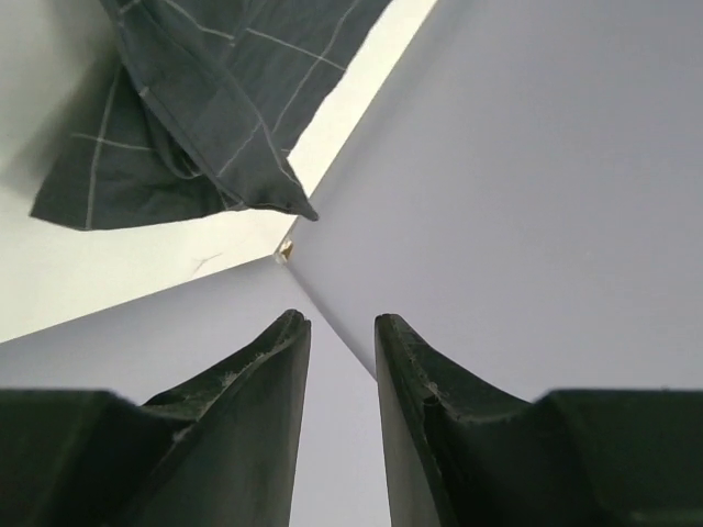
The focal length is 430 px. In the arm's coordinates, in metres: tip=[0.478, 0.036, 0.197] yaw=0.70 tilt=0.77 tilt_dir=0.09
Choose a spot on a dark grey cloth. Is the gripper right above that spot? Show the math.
Dark grey cloth: at (215, 90)
Spot straight below the gripper: (140, 57)
Offset right in the image ≈ 0.020 m
Offset up in the image ≈ -0.021 m
Image right, in the arm's axes = (cos(yaw), sin(yaw)) = (cos(0.70), sin(0.70)) = (0.765, 0.644)
Image up, in the arm's axes = (-sin(yaw), cos(yaw)) = (-0.644, 0.765)
Move = offset right × image right + offset up × image up = 0.020 × (0.765, 0.644) + (-0.021) × (-0.644, 0.765) = (0.029, -0.003) m
Target = tip + move = (0.478, 0.036) + (0.029, -0.003) = (0.507, 0.033) m
Distance to move = √(0.029² + (-0.003)²) = 0.029 m
Lined up (within 0.02 m)? 0.029 ≥ 0.02, so no
